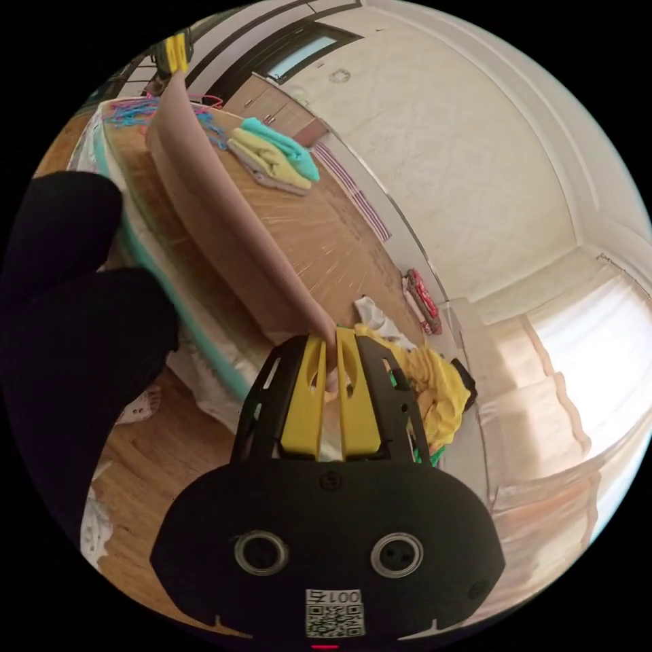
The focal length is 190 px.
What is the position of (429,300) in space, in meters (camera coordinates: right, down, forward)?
(0.889, -0.277, 1.531)

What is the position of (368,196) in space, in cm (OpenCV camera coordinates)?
(38.4, -130.4, 155.1)

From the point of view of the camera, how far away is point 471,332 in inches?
54.15

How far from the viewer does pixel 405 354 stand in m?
0.506

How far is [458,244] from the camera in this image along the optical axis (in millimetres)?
1528

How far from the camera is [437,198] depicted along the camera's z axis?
136.4cm

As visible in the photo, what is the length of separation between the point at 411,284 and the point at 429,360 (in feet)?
4.274

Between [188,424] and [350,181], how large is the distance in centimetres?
211.9

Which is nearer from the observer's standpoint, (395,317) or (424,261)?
(395,317)

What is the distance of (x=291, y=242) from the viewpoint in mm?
453

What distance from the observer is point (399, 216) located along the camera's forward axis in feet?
5.176

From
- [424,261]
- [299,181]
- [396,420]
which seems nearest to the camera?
[396,420]

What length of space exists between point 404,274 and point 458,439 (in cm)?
159.6

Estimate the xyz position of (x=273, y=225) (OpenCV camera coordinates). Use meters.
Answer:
(-0.137, -0.263, 0.417)

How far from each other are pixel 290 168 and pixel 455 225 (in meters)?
1.753

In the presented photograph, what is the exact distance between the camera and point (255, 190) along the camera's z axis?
412 mm

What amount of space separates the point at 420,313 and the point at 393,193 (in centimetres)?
116.3

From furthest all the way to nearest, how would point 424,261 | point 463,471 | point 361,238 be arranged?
point 424,261
point 361,238
point 463,471

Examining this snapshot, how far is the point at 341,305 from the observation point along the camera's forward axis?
1.764 feet

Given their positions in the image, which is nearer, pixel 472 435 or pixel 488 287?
pixel 472 435

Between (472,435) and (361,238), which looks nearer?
(472,435)

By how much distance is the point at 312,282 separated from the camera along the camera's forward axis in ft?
1.499

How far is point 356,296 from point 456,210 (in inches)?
65.85
